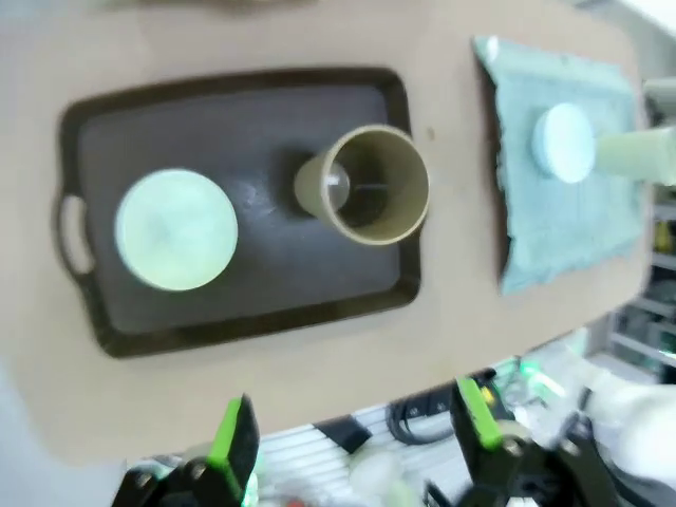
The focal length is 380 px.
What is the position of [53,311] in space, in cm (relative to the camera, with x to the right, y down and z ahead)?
(-31.2, 5.6, 34.8)

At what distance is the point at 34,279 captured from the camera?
1.094 ft

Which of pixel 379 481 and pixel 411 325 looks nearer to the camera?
pixel 411 325

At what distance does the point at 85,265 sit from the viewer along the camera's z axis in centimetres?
35.6

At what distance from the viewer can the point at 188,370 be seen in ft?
1.400

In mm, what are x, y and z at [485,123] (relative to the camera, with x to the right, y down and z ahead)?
(227, -205, 514)

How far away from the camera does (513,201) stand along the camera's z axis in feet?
1.573

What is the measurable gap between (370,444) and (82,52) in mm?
803

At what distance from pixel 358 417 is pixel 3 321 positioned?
622 mm

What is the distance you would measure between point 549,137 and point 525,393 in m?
0.579

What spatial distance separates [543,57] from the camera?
446 millimetres

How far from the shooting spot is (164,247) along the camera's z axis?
35.9 cm

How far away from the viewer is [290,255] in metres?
0.446

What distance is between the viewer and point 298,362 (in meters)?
0.483

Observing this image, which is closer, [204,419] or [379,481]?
[204,419]

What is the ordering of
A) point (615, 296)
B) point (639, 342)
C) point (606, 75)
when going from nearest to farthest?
point (606, 75), point (615, 296), point (639, 342)

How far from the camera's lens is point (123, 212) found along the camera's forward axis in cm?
34.8

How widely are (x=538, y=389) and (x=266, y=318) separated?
2.140 ft

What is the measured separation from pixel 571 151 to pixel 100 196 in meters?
0.608

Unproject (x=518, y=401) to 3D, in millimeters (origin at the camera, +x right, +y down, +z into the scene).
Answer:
(439, 332, 793)

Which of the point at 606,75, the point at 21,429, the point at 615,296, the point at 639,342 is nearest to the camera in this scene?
the point at 21,429

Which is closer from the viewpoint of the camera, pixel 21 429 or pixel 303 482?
pixel 21 429

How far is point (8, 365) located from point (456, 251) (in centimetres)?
62.6
